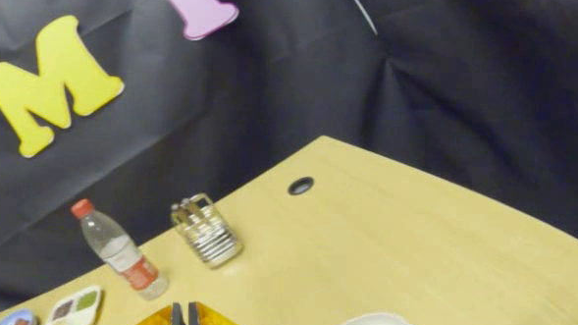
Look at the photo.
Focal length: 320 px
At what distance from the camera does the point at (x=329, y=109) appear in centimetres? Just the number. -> 92.7
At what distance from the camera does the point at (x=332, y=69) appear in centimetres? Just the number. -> 89.0
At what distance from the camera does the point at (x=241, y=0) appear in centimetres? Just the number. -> 77.2
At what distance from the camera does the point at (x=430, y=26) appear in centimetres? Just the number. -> 65.9
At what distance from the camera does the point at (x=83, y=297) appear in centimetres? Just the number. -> 51.0
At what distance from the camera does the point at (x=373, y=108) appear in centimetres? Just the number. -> 95.9
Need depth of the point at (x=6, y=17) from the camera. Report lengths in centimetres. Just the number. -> 51.5
